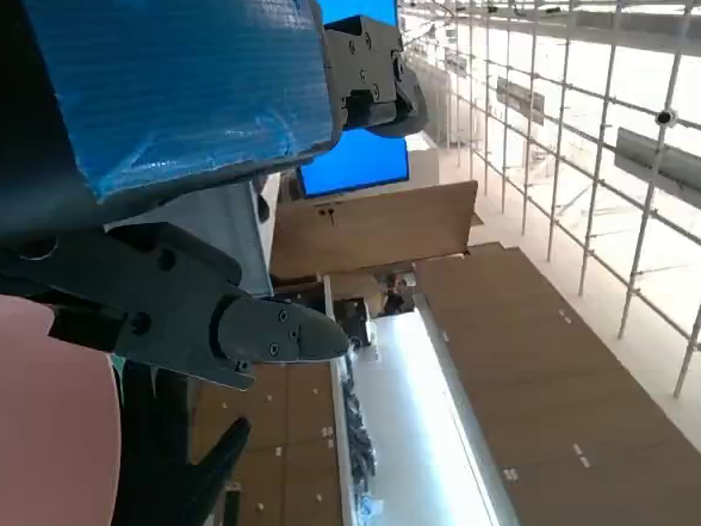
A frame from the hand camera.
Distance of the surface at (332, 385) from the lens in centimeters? 257 centimetres
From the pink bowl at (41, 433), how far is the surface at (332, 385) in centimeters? 233 centimetres
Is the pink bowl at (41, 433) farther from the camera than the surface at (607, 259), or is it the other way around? the surface at (607, 259)
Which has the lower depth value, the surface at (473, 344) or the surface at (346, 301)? the surface at (473, 344)
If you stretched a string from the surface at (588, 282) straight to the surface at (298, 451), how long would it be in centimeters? 245 centimetres
